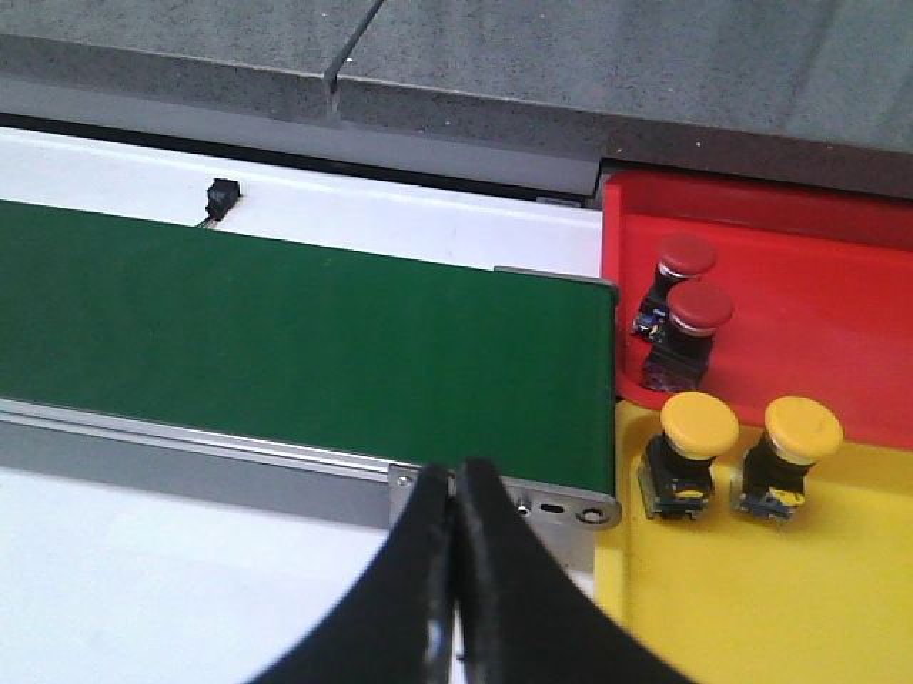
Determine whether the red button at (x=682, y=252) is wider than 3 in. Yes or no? no
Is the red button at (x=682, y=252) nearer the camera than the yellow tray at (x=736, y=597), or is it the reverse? the yellow tray
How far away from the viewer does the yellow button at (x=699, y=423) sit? 13.9 in
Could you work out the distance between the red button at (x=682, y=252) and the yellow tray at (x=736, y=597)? 8.0 in
